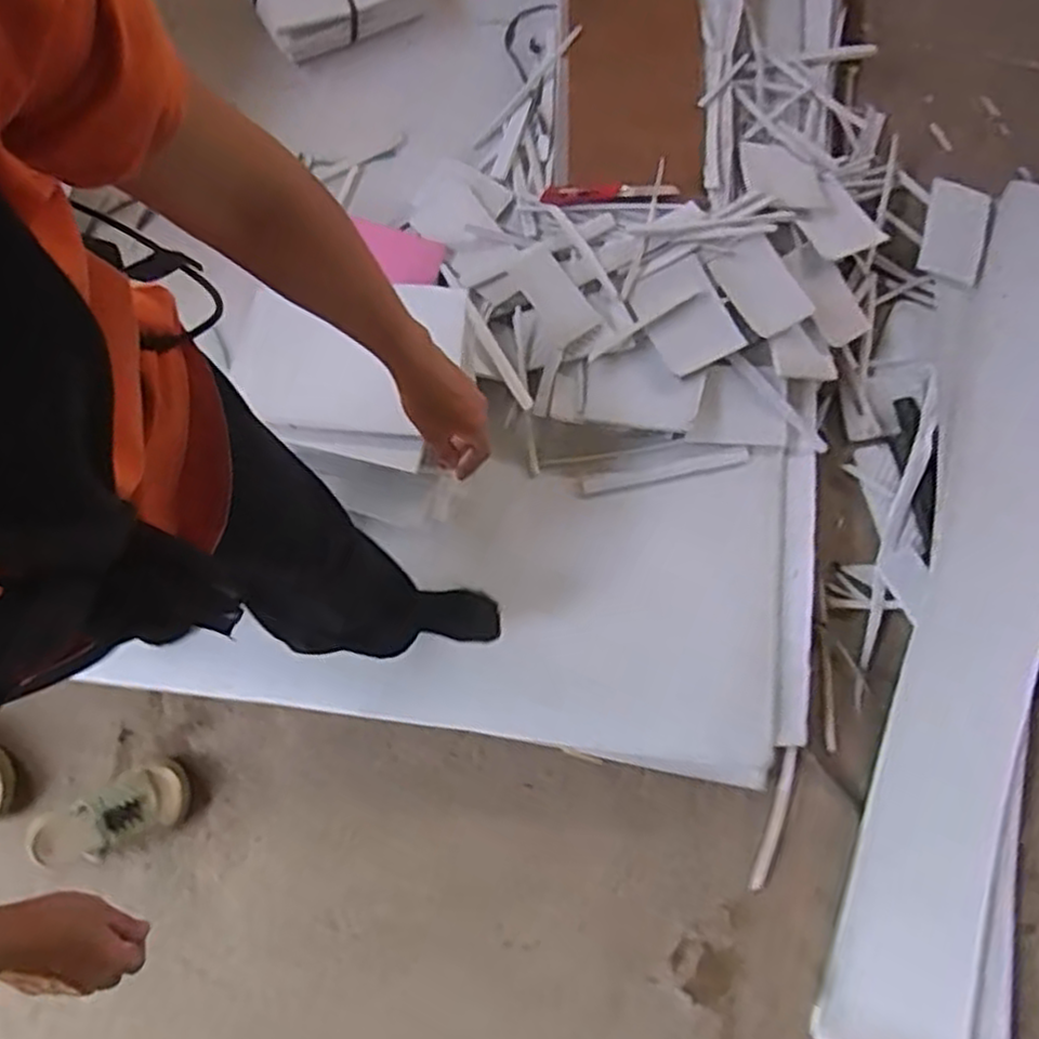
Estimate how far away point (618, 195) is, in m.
1.236
